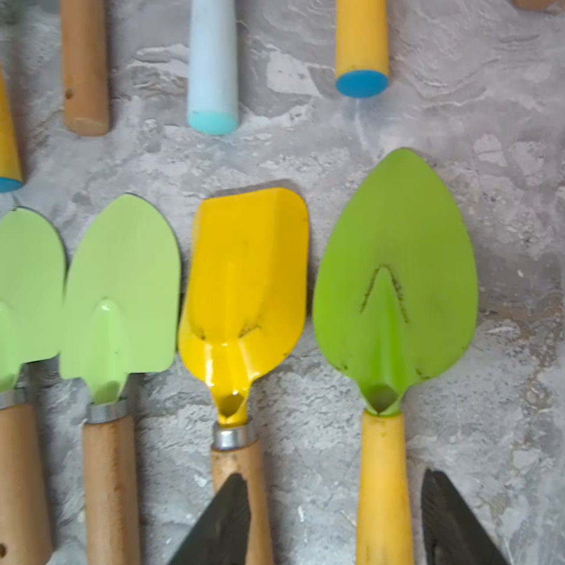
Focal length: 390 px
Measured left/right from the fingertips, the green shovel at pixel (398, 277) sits 2 cm to the right.
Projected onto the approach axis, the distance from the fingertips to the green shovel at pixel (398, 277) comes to 8 cm.
